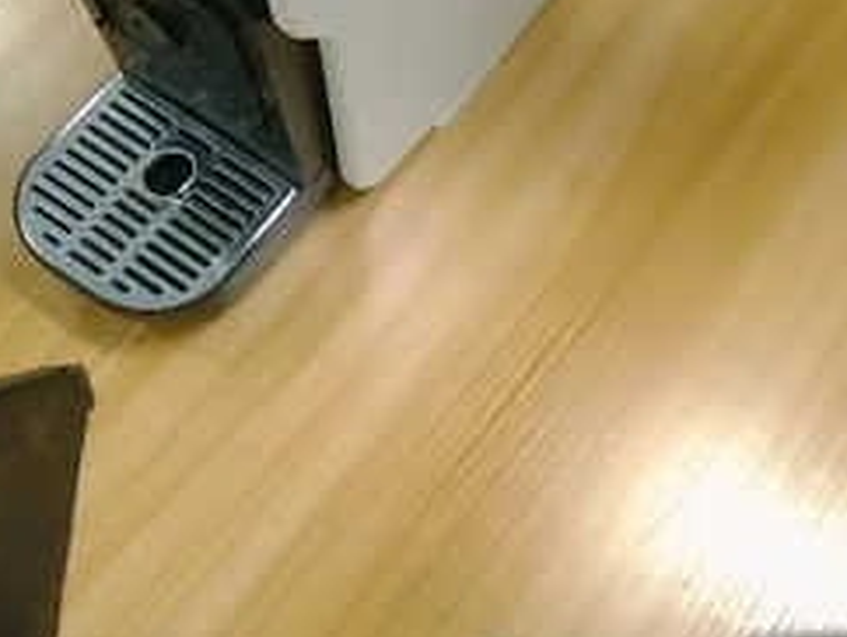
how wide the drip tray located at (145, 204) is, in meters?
Around 0.085 meters across.
